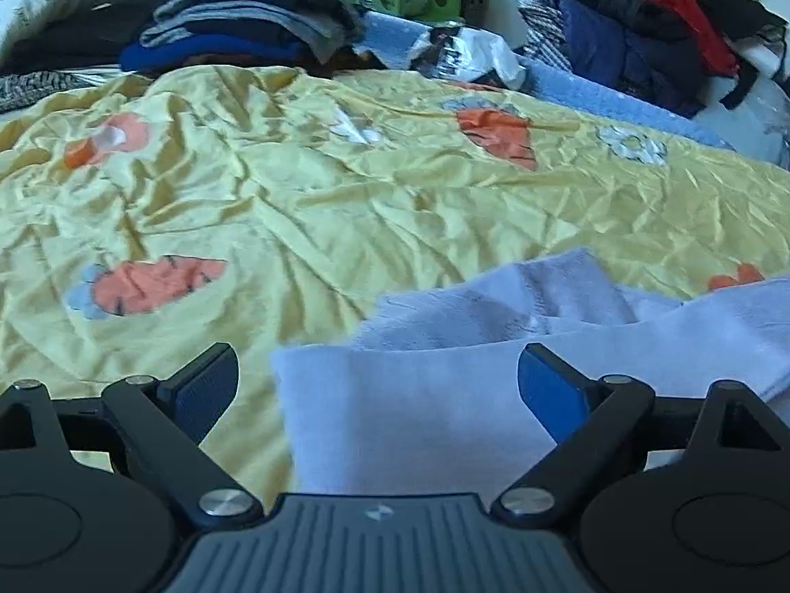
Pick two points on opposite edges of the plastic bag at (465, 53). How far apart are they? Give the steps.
Real size ~ 16.8 cm
Opposite edges: (413, 46), (518, 62)
Size in the image = sqrt((518 - 413)**2 + (62 - 46)**2) = 106 px
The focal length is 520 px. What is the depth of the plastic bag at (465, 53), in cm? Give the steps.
Depth = focal length * real size / size in the image = 520 * 16.8 / 106 = 82.4 cm
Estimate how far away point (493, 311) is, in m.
0.281
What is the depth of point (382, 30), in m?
1.008
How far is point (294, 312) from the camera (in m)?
0.276
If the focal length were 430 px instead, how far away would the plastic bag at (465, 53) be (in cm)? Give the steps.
Depth = focal length * real size / size in the image = 430 * 16.8 / 106 = 68.2 cm
